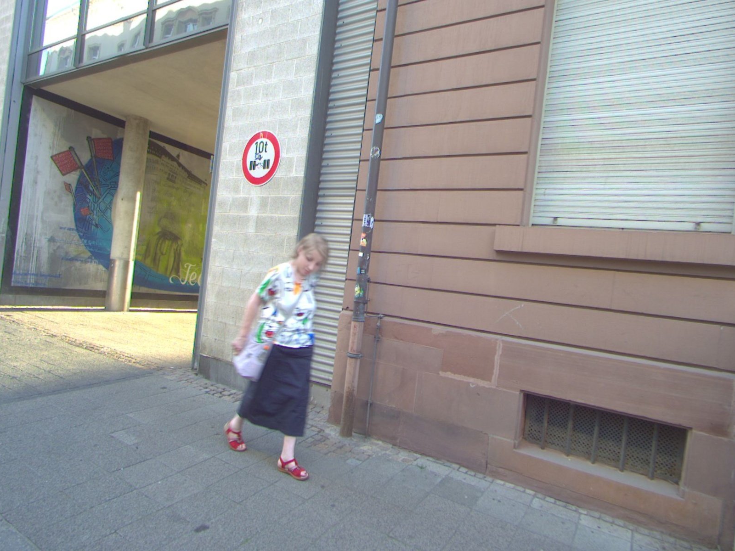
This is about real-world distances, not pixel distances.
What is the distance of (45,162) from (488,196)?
958 cm

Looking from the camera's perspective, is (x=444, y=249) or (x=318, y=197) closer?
(x=444, y=249)

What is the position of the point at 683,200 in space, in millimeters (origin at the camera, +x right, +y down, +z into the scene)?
(2182, -498, 3145)

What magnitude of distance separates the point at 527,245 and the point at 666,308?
0.96 meters

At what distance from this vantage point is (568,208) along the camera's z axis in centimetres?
350

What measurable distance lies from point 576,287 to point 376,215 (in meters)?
1.74

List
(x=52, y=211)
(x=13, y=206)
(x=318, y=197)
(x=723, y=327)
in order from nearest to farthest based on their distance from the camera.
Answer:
1. (x=723, y=327)
2. (x=318, y=197)
3. (x=13, y=206)
4. (x=52, y=211)

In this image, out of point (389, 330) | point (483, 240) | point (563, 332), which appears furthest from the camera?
point (389, 330)

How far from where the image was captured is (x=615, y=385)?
9.87 ft

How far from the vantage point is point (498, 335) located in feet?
11.5

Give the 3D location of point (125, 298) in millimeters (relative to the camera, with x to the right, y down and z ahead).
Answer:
(-5398, 491, 10113)

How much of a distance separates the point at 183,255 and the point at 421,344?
10.1 m

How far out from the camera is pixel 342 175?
467cm

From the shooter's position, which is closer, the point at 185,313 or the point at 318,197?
the point at 318,197

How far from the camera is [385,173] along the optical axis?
4.11m

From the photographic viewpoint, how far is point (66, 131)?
9.60 metres

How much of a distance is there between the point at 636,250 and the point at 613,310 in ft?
1.36

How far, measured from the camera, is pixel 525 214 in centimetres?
346

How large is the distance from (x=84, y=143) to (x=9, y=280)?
314 cm

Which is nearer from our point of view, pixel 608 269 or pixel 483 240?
pixel 608 269

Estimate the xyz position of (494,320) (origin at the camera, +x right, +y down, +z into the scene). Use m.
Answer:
(0.99, 0.34, 3.51)

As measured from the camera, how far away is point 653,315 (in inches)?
117

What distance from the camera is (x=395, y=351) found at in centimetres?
387
